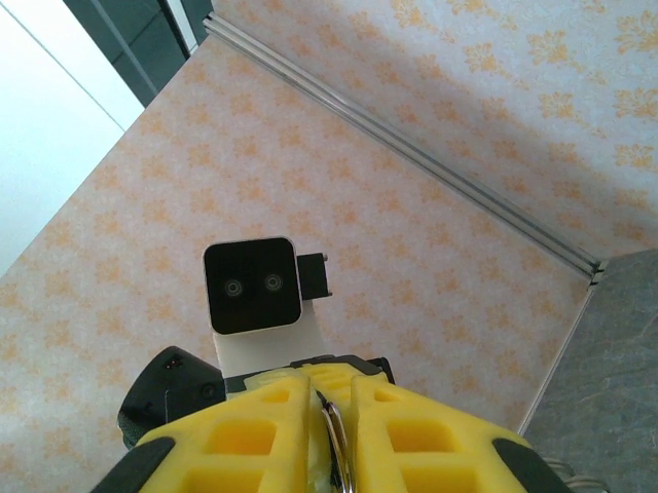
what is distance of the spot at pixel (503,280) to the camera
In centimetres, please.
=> 81.3
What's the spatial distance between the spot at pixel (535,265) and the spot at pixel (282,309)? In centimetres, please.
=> 77.6
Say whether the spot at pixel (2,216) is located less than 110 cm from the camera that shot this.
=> no
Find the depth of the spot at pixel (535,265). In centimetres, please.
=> 82.3
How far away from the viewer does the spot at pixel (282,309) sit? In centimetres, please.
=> 18.3
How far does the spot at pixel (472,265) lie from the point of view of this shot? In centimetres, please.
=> 81.4
